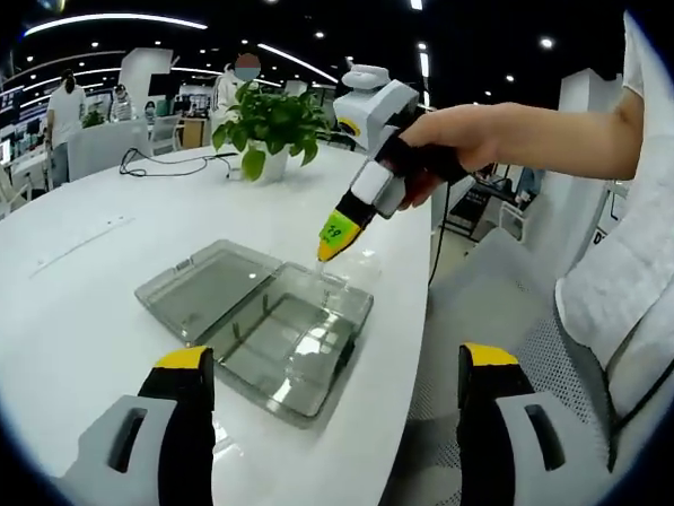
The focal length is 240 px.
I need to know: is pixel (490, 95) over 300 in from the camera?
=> no
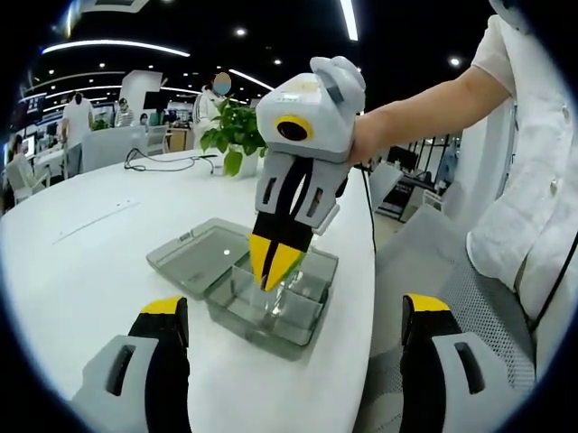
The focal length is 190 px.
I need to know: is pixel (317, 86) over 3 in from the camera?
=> yes
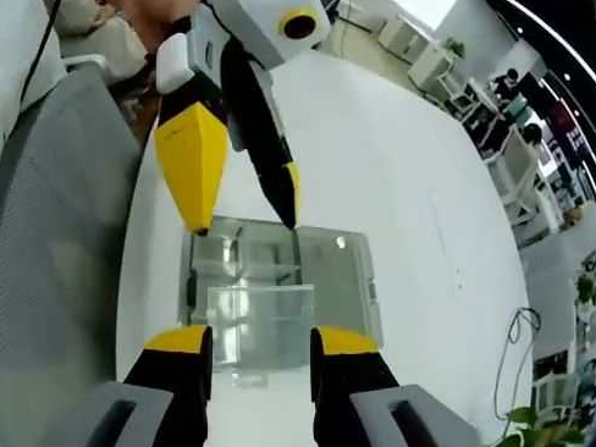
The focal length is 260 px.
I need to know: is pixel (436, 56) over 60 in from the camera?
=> yes
